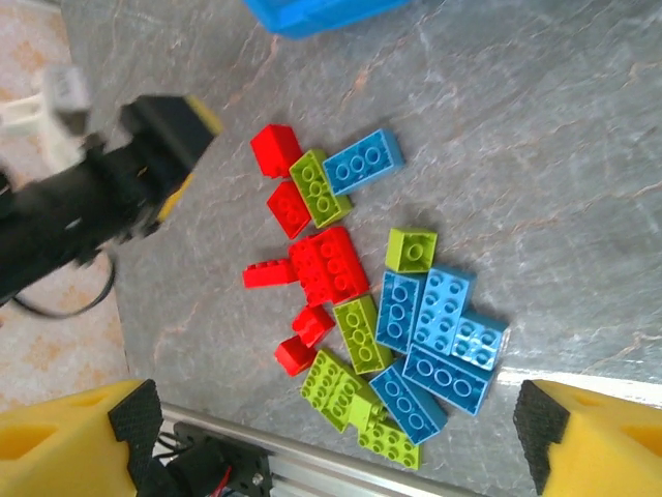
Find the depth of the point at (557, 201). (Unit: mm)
270 millimetres

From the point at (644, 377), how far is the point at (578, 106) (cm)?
17.7 centimetres

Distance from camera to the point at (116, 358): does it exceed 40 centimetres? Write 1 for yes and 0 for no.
1

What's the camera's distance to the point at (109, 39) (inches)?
23.0 inches

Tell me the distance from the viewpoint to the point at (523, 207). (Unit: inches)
11.2 inches

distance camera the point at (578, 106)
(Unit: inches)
10.0 inches

